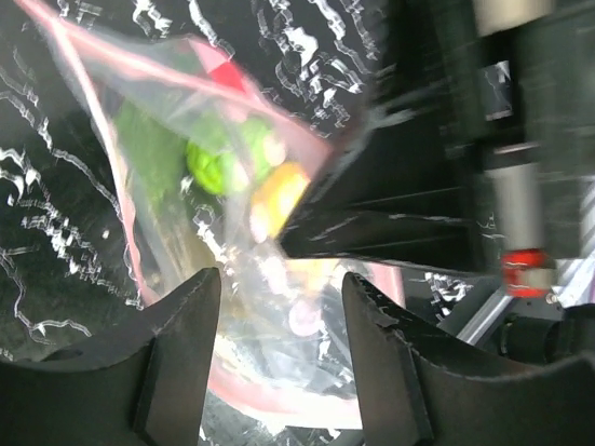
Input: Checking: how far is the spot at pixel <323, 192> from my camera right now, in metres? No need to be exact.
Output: 0.15 m
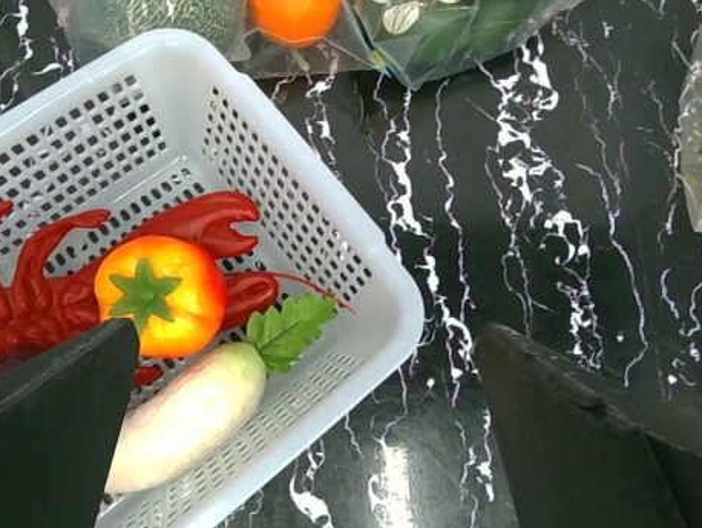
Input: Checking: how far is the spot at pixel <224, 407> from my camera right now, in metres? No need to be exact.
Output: 0.36 m
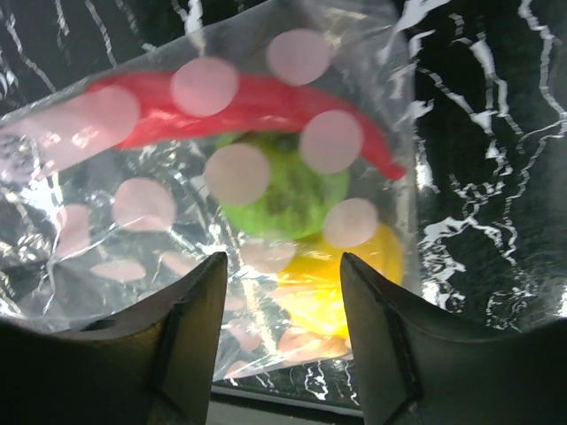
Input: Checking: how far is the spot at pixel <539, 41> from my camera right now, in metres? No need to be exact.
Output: 0.16 m
